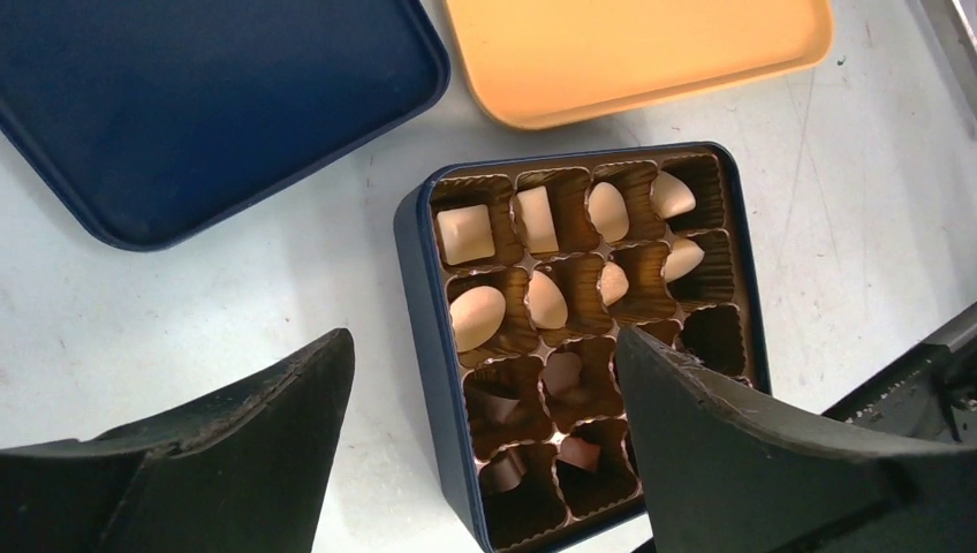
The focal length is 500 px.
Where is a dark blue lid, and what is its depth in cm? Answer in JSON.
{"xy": [181, 103], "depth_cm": 22.5}
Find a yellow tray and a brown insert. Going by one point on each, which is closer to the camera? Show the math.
Yellow tray: pixel (572, 60), depth: about 30.1 cm
Brown insert: pixel (504, 403), depth: about 24.4 cm
Depths: 24.4 < 30.1
Answer: brown insert
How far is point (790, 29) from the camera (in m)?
0.373
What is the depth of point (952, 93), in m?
0.455
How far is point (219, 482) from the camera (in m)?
0.075
